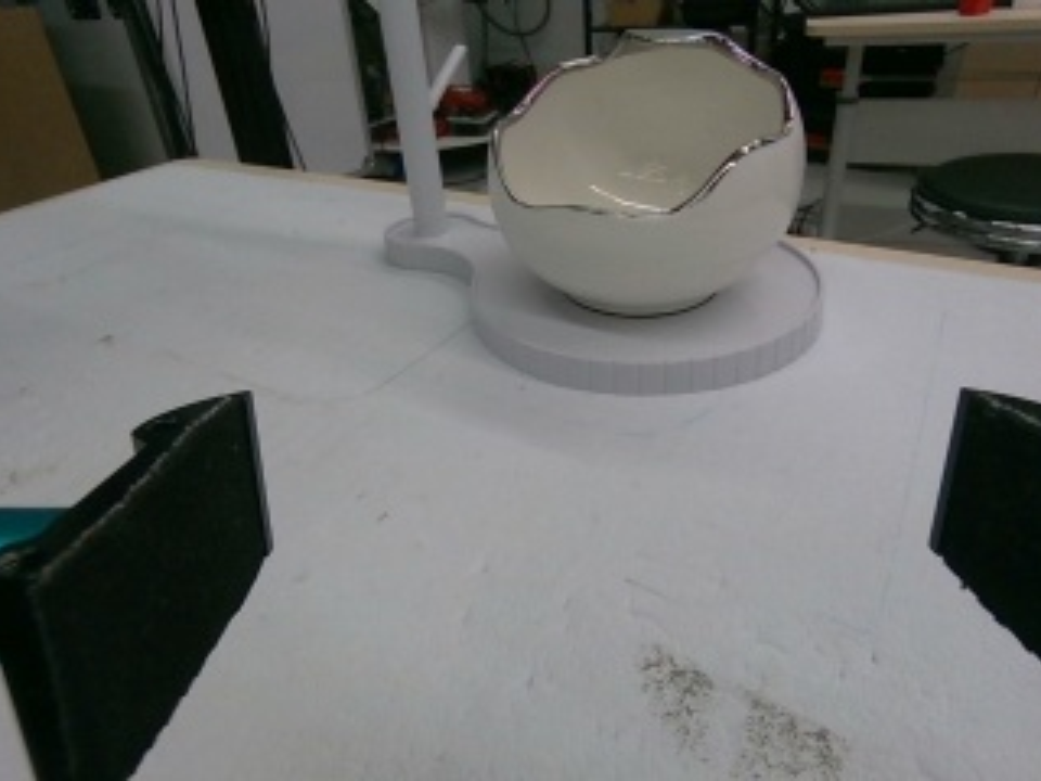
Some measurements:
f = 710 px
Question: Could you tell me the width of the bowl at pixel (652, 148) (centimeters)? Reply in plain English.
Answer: The breadth of the bowl at pixel (652, 148) is about 12.6 centimetres.

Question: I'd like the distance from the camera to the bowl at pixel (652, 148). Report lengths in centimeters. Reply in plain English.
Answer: The bowl at pixel (652, 148) has a depth from the camera of 33.6 centimetres.

